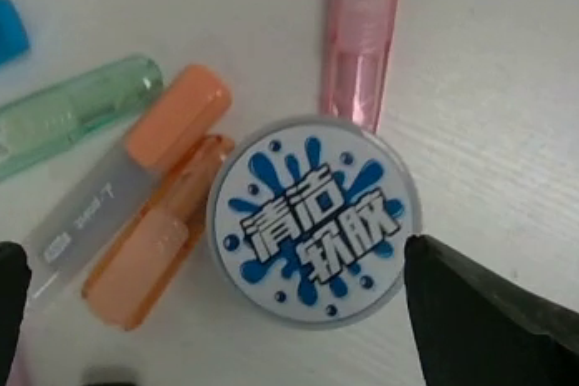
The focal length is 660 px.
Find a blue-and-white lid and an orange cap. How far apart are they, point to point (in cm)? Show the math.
Blue-and-white lid: at (313, 207), depth ≈ 19.2 cm
Orange cap: at (195, 98), depth ≈ 25.3 cm
Gap in the image plane ≈ 5.4 cm
Depth gap = 25.3 - 19.2 = 6.1 cm
Distance = √(gap in the image plane² + depth gap²) = √(5.4² + 6.1²) = 8.1 cm
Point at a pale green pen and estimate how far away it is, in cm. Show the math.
Pixel: (19, 135)
Opposite edges: (49, 87), (75, 144)
Size in pixels = √((75 - 49)² + (144 - 87)²) = 63 px
Physical size ≈ 2.6 cm
Distance = focal length × physical size / size in pixels = 660 × 2.6 / 63 = 27.2 cm
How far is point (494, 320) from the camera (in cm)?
9.8
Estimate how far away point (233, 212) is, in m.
0.193
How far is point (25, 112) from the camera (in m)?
0.261
